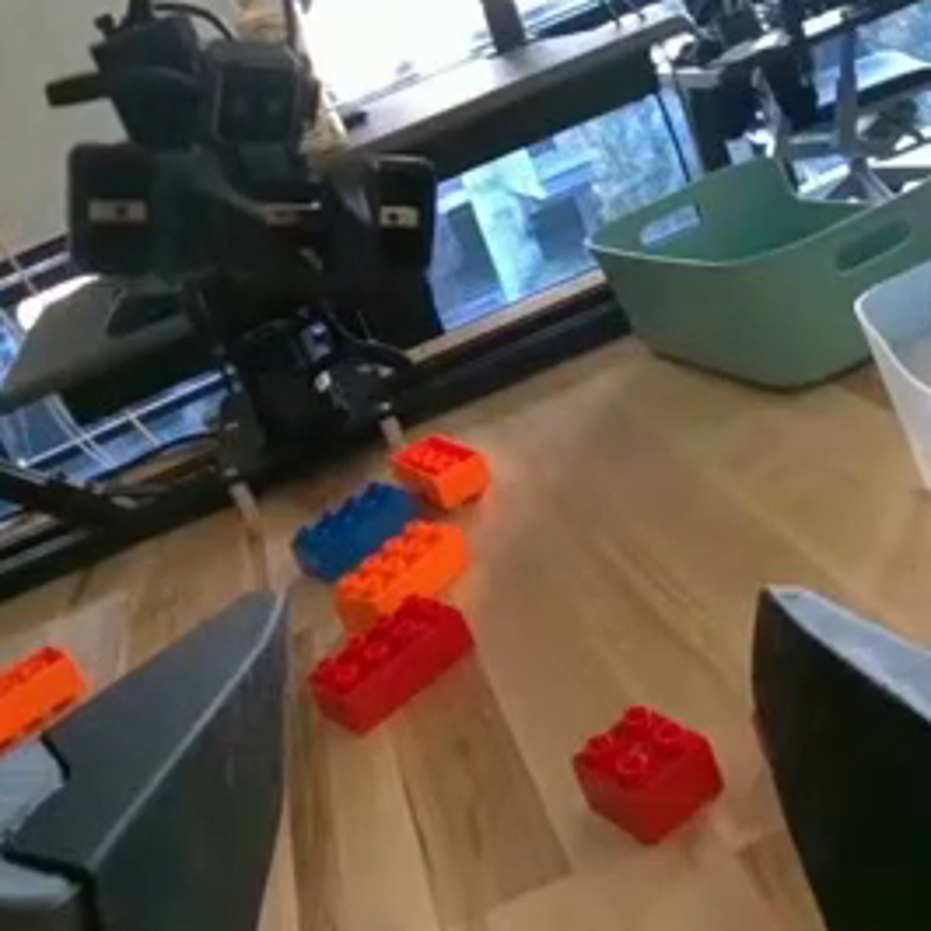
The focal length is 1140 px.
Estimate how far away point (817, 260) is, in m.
0.54
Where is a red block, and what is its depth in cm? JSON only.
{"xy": [652, 782], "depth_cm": 33.8}
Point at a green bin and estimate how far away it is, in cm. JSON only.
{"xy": [792, 274], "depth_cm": 54.6}
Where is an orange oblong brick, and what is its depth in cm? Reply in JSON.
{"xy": [442, 467], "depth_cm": 61.6}
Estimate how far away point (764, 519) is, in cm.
48.0
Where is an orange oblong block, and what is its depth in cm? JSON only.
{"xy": [418, 561], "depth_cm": 53.4}
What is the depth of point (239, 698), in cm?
8.5
